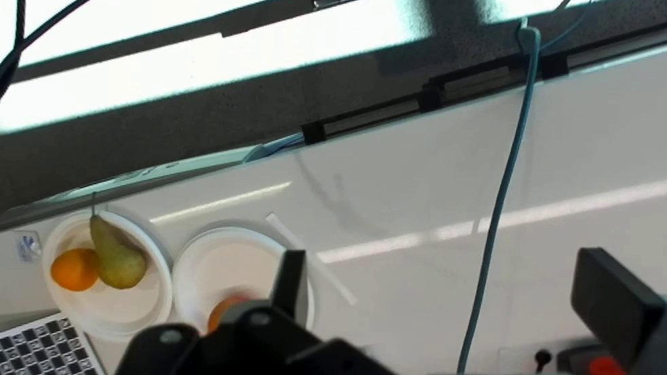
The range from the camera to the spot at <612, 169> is 59 cm.
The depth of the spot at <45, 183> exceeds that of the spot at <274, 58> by 28 cm.
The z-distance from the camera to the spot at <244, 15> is 136 cm.
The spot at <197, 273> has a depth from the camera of 76 cm.
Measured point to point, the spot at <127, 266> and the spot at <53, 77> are 111 cm apart.
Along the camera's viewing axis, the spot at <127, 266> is 73 cm out.
